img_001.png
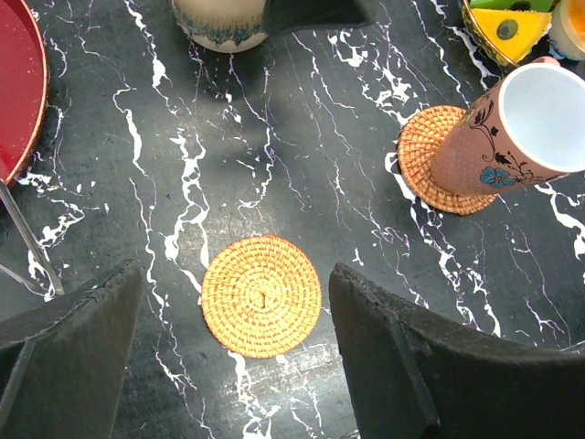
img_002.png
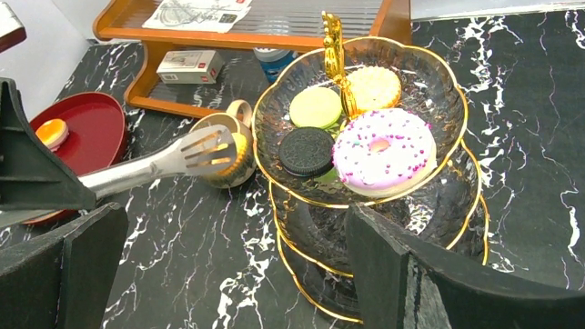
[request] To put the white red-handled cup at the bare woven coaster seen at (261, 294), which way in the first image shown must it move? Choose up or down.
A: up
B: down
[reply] B
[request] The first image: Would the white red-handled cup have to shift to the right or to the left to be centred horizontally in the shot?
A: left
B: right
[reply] A
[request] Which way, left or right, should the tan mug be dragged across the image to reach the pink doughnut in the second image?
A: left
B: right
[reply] B
